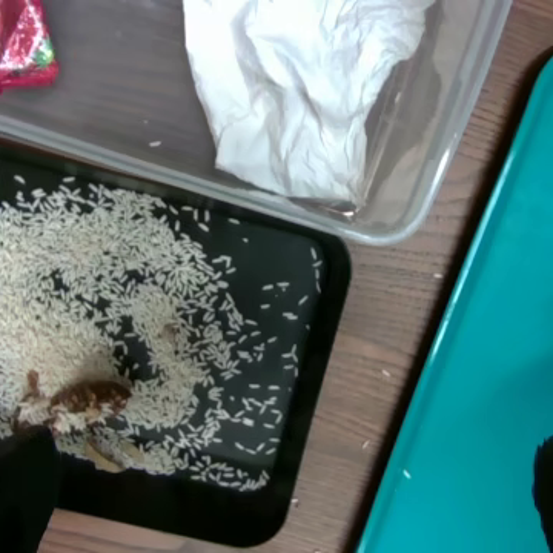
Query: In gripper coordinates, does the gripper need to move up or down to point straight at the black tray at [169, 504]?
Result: down
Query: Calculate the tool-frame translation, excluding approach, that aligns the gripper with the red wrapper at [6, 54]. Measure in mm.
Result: 154 to the left / 63 up
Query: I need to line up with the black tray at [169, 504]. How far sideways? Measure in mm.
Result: 82 to the left
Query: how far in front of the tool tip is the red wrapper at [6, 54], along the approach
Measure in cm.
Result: 21.5
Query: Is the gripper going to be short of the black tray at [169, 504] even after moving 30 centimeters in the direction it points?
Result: No
